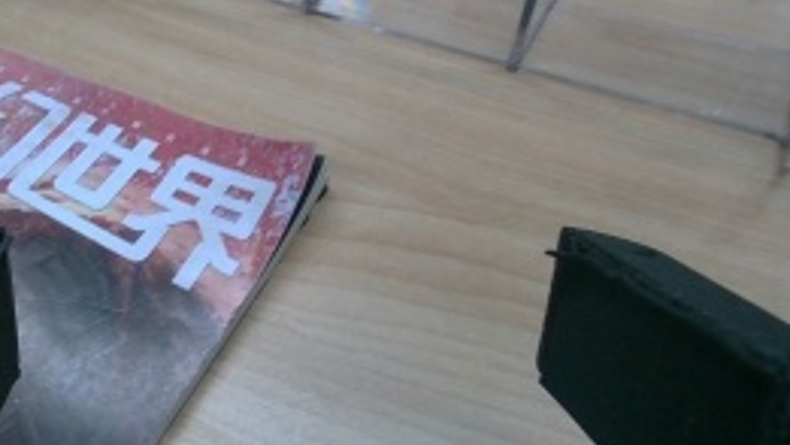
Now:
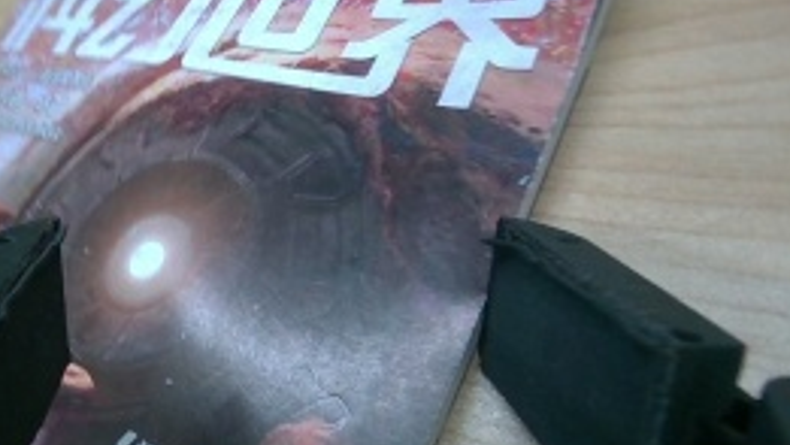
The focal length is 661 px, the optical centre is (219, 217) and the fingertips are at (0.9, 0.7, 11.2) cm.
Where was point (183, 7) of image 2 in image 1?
[19, 138]
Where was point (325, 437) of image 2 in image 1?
out of view
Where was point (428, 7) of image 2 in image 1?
[186, 206]
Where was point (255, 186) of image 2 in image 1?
[38, 306]
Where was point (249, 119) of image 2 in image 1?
[46, 252]
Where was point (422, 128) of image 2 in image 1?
[157, 295]
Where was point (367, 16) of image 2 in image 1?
[147, 197]
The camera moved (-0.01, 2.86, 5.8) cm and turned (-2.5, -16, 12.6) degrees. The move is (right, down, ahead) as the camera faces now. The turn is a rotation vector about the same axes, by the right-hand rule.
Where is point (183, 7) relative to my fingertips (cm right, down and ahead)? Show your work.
In image 1: (19, 138)
Lens distortion: small
With the camera's turn undone = (19, 138) rotated by (2.5, 16, -12.6) degrees = (193, 137)
Shift in y = 137 - 7 = 130 px
Pixels from centre = 137 - 217 = -80 px
Depth = (focal length * move down - pixels from centre * move ahead) / shift = (661 * 2.86 - (-80) * 5.8) / 130 = (1890.46 - (-464)) / 130 = 2354.46 / 130 = 18.1 cm
Right of the camera = (x - centre x) * depth / focal length = (183 - 219) * 18.1 / 661 = -1.0 cm
Down from the camera = (y - centre y) * depth / focal length = (7 - 217) * 18.1 / 661 = -5.8 cm
Offset = (right, down, depth) - fingertips = (-1.0, -5.8, 18.1) - (0.9, 0.7, 11.2) = (-1.9, -6.5, 6.9) cm
Between the fingers? no
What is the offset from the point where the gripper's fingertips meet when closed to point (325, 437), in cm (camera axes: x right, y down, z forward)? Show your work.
In image 1: out of view, so can't triangulate
Depth by eye: about 10.5 cm
Right of the camera = (x - centre x) * depth / focal length = (325 - 219) * 10.5 / 661 = 1.7 cm
Down from the camera = (y - centre y) * depth / focal length = (437 - 217) * 10.5 / 661 = 3.5 cm
Offset = (right, down, depth) - fingertips = (1.7, 3.5, 10.5) - (0.9, 0.7, 11.2) = (0.8, 2.8, -0.7) cm
Between the fingers? no
